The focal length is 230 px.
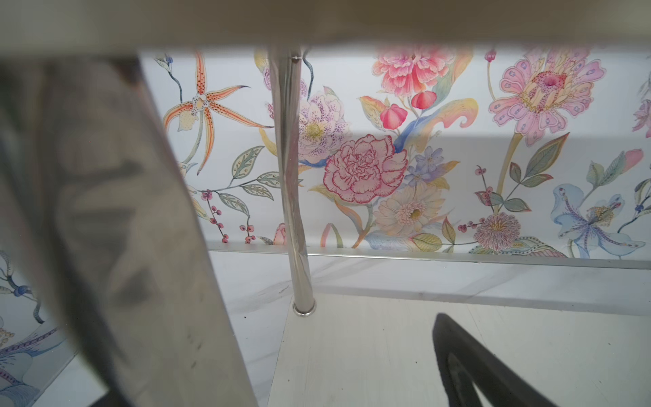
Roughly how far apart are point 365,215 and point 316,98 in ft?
0.775

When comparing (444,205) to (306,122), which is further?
(444,205)

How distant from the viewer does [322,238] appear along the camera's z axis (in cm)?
51.3

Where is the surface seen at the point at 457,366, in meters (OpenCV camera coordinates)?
(0.048, 0.056, 0.081)

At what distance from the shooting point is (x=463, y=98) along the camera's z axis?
37.1cm

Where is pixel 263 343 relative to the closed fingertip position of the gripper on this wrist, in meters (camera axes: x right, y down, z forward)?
(-0.085, 0.145, 0.233)

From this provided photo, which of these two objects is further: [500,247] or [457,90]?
[500,247]

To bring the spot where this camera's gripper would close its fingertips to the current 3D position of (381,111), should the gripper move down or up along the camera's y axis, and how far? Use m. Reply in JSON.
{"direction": "up", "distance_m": 0.189}

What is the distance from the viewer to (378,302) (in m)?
0.305

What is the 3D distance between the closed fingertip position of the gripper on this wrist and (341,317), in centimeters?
21.6

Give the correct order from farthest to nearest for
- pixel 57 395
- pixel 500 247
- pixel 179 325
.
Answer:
pixel 500 247
pixel 57 395
pixel 179 325

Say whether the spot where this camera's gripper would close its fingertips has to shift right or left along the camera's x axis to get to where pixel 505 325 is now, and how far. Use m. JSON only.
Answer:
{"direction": "right", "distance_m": 0.220}

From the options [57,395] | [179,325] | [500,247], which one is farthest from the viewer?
[500,247]

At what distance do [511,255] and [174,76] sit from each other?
28.59 inches

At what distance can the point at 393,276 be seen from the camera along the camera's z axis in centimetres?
42.3

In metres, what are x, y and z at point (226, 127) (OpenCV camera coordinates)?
(-0.174, -0.120, 0.414)

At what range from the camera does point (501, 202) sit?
0.453 m

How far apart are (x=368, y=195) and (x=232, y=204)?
0.286 meters

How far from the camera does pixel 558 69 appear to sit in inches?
13.54

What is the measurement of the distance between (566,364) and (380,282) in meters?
0.231

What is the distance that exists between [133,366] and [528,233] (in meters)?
0.639

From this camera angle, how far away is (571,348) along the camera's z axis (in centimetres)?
25.3

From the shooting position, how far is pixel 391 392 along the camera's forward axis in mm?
222

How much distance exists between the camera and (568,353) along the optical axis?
0.249 meters

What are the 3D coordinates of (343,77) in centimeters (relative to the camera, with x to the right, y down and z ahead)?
(3.5, -18.2, 36.7)

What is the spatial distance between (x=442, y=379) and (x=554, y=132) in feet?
1.603

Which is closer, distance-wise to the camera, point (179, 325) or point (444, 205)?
point (179, 325)
